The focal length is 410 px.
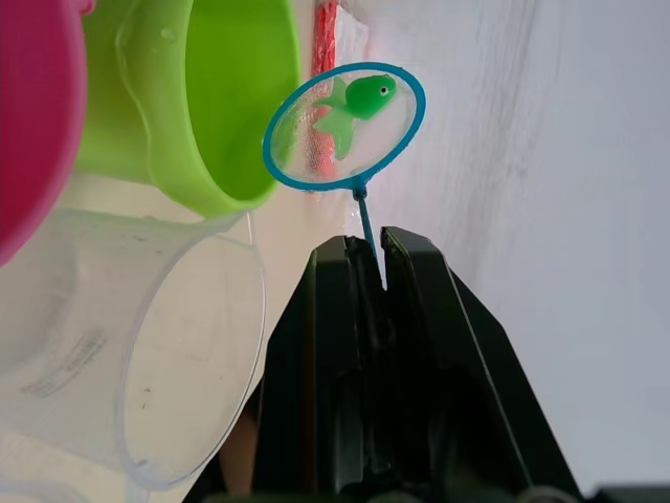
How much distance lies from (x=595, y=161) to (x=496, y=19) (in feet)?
0.765

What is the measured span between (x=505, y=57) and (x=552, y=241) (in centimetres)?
27.3

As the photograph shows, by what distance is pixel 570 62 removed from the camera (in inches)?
20.81

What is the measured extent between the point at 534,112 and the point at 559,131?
0.043 m

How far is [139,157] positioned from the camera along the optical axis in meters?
0.155

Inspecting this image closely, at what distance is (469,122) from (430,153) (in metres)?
0.069

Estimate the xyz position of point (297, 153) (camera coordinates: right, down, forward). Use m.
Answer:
(-0.016, -0.042, 0.180)

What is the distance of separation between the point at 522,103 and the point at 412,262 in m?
0.584

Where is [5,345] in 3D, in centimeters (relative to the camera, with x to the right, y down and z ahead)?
(-13.2, 3.9, 16.2)

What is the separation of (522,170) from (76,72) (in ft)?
1.966

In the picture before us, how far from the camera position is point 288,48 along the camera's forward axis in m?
0.214

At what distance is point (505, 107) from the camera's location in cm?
56.8

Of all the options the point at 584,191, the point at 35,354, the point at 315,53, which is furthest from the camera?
the point at 584,191

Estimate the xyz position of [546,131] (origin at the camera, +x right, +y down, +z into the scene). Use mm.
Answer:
(294, -162, 565)

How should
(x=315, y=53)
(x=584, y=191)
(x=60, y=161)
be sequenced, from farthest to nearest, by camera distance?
(x=584, y=191) → (x=315, y=53) → (x=60, y=161)

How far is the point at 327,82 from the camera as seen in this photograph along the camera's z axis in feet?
0.592

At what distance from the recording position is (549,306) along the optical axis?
0.638 meters

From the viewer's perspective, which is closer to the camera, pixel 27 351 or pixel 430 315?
pixel 430 315

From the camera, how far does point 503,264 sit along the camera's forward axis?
2.121 feet

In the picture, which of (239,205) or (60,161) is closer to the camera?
(60,161)

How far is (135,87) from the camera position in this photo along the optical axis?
138 mm

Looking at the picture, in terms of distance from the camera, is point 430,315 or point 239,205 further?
point 239,205

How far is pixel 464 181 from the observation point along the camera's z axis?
0.619m
